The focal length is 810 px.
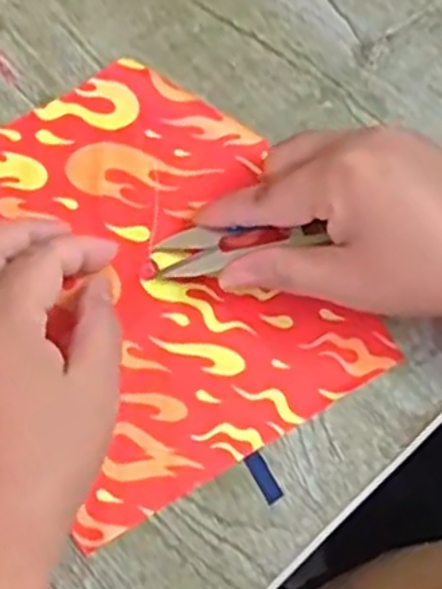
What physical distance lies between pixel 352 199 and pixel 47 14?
181 millimetres

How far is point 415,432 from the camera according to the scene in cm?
34.9

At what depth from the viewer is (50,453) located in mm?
299

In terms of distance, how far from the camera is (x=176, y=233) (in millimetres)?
357

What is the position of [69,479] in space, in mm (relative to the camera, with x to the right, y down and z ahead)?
(-54, 65, 302)

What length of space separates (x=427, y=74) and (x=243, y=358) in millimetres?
160

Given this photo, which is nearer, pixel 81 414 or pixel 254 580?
pixel 81 414

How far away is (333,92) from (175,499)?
194mm

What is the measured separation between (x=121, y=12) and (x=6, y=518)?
23.0 centimetres

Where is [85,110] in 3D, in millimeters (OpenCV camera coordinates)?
(-62, -84, 367)

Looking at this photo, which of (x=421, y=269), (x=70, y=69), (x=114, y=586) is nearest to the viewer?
(x=421, y=269)

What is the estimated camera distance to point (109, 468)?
1.132 ft

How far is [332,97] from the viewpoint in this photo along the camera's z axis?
374 mm

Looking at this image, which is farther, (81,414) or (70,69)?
(70,69)

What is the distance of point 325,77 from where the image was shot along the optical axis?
0.375 m

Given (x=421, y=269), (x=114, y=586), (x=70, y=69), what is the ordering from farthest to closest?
(x=70, y=69) > (x=114, y=586) > (x=421, y=269)

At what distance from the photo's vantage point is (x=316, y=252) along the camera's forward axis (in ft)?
1.051

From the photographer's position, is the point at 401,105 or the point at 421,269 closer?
the point at 421,269

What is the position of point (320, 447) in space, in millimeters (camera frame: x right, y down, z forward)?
(41, 63, 349)

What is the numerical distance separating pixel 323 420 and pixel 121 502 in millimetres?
89

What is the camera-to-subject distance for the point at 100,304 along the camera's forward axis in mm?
334

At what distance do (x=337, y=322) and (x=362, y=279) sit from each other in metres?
0.048

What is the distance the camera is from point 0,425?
295mm
